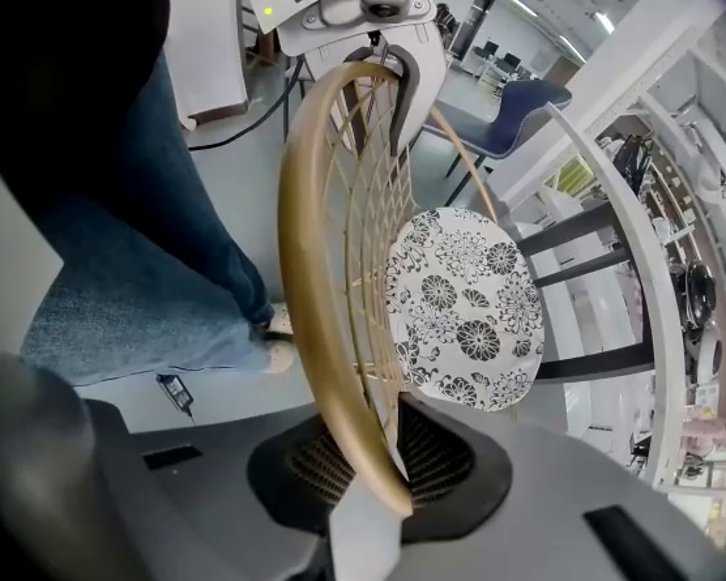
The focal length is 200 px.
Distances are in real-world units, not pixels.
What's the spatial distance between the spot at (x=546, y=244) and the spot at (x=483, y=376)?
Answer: 385 mm
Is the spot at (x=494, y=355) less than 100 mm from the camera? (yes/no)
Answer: no
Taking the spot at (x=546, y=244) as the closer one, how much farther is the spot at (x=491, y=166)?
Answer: 887 mm
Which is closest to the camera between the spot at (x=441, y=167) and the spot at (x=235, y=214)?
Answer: the spot at (x=235, y=214)
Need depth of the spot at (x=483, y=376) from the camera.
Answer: 293 mm
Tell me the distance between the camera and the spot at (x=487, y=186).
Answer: 1141 mm
